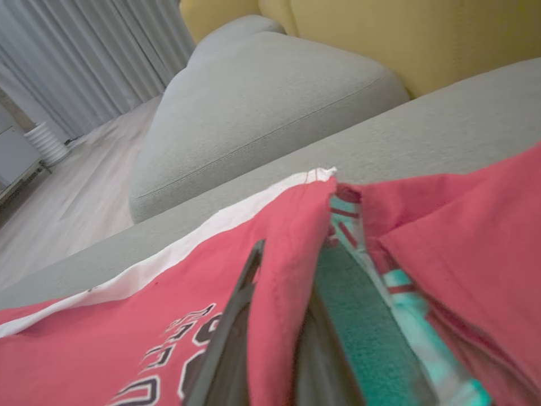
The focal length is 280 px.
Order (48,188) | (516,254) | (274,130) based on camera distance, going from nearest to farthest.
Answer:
1. (516,254)
2. (274,130)
3. (48,188)

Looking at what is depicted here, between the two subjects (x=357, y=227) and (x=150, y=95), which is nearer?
(x=357, y=227)

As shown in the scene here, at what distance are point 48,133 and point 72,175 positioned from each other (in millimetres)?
956

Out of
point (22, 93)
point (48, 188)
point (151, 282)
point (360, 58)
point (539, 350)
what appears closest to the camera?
point (539, 350)

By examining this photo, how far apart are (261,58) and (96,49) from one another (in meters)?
3.17

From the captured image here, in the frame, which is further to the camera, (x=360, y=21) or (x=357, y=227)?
(x=360, y=21)

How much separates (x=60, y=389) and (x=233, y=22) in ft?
8.27

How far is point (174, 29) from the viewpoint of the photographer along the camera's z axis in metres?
3.05

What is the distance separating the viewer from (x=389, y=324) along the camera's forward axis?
0.408 feet

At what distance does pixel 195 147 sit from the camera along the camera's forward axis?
0.51 metres

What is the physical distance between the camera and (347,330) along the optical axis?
0.423 ft

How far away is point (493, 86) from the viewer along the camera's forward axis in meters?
0.27

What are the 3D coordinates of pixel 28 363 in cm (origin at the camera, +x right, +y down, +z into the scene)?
(-14.4, 9.5, 15.3)

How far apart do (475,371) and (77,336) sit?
204mm

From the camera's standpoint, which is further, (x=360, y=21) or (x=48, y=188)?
(x=48, y=188)

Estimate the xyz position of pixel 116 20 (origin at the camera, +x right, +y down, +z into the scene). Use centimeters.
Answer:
(-156.7, -186.6, 292.8)

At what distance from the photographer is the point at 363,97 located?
473mm

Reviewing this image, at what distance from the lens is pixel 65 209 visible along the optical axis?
1.65 metres

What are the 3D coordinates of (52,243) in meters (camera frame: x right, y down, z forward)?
(-1.087, 0.203, 1.359)

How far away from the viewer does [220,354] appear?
59mm

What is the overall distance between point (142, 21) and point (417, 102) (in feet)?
11.53

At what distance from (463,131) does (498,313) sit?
0.19 metres

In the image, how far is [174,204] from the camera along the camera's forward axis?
487mm
